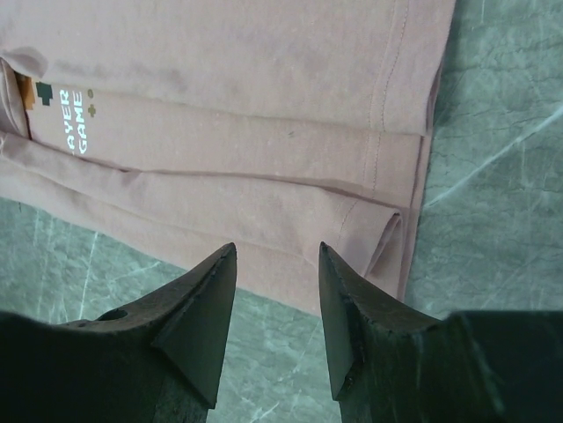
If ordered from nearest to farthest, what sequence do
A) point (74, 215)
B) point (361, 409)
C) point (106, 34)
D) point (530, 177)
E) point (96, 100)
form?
1. point (361, 409)
2. point (530, 177)
3. point (106, 34)
4. point (96, 100)
5. point (74, 215)

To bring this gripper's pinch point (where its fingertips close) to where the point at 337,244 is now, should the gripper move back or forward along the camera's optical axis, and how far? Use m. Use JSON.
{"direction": "forward", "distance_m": 0.039}

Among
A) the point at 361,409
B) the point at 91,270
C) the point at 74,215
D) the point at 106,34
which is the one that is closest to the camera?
the point at 361,409

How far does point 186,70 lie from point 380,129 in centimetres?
13.4

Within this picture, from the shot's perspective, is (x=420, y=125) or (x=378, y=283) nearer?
(x=420, y=125)

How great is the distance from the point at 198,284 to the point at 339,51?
0.427ft

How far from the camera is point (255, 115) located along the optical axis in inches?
8.00

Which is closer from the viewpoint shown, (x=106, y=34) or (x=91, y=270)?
(x=106, y=34)

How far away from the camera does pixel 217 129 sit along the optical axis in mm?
227

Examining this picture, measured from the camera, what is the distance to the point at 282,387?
259 mm

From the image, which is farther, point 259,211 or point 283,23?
point 259,211

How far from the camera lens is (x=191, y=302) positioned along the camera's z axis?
0.278 ft

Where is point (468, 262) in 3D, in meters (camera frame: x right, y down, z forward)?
(0.089, 0.026, 0.169)

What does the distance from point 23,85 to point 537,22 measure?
420 mm

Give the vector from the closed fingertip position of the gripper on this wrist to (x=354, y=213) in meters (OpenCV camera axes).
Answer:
(0.040, -0.017, 0.030)

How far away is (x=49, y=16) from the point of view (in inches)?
11.32

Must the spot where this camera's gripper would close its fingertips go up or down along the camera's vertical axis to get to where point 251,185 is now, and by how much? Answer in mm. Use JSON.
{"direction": "up", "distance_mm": 34}

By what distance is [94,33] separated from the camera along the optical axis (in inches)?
10.40

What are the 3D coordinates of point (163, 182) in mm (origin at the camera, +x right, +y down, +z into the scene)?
(-93, -20, 255)

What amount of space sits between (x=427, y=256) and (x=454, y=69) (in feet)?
0.296

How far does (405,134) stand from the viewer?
0.162 metres

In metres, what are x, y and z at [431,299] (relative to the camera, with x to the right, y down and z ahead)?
(0.076, 0.047, 0.183)

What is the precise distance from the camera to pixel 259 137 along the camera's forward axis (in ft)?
0.695

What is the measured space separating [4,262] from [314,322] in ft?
1.654

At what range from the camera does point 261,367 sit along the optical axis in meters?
0.265

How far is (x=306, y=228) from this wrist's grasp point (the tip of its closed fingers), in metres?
0.057

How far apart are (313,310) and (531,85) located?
160mm
